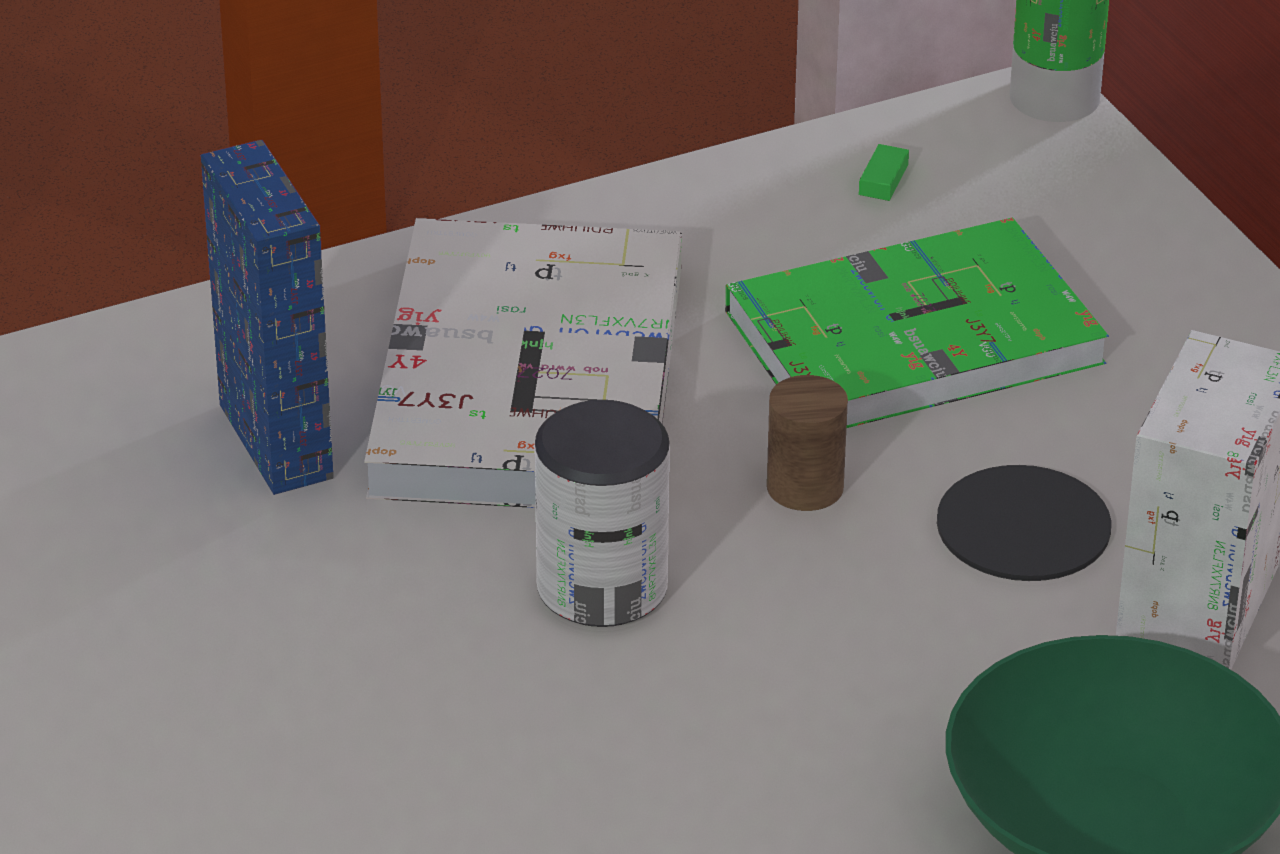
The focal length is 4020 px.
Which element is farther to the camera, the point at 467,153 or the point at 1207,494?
the point at 467,153

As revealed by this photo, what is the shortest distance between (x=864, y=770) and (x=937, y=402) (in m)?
0.325

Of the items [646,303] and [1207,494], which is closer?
[1207,494]

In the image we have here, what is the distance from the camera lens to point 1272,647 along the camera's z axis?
2.240m

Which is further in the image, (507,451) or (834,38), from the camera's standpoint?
(834,38)

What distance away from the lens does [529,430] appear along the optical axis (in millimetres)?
2345

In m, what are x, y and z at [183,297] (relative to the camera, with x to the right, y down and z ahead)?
(-0.283, -0.080, 2.492)

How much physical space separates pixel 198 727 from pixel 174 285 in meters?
1.732

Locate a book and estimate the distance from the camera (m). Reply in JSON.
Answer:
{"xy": [514, 350], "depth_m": 2.405}

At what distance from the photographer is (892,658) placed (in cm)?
223.1

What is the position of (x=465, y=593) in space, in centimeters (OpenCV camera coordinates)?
(-9.9, 9.4, 227.3)

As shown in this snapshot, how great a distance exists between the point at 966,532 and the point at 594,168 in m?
1.770

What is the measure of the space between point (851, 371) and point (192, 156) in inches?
69.40

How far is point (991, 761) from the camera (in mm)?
2137

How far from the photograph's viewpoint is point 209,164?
2.285m

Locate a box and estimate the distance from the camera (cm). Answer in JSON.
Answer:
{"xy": [268, 315], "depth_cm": 226.1}

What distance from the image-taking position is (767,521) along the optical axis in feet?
7.625

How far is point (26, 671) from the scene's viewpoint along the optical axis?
221.9cm

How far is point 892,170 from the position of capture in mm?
2582
